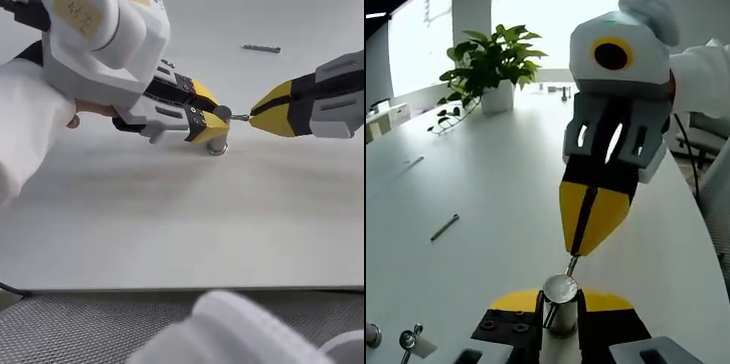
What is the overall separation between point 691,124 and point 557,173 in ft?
5.98

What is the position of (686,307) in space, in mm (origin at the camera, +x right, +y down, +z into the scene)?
(124, 111, 136)

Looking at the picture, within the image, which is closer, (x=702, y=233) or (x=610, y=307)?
(x=610, y=307)

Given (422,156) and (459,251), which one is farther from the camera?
(422,156)

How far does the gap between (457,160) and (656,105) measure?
1.280 feet

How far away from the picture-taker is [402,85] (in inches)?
112.78

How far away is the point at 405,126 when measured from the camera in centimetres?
83.4

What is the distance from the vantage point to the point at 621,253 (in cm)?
20.1

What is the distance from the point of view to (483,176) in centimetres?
35.5

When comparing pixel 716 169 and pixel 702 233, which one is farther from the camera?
pixel 716 169

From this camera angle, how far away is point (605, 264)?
0.19 metres

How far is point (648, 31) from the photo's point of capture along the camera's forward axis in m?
0.10

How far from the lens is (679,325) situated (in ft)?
0.41

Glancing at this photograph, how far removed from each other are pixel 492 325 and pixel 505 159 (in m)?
0.36

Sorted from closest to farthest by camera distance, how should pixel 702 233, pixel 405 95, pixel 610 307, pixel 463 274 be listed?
pixel 610 307, pixel 463 274, pixel 702 233, pixel 405 95

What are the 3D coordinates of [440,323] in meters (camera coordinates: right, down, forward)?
(-0.097, 0.121, 0.139)

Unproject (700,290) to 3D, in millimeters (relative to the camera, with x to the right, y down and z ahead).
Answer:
(148, 103, 147)

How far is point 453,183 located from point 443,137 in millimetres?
323

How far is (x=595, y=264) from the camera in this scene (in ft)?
0.63

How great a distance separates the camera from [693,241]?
201 mm

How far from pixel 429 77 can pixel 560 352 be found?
11.938 ft

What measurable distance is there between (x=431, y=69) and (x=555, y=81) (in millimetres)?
1996

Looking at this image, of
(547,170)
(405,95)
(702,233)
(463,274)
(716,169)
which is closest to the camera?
(463,274)
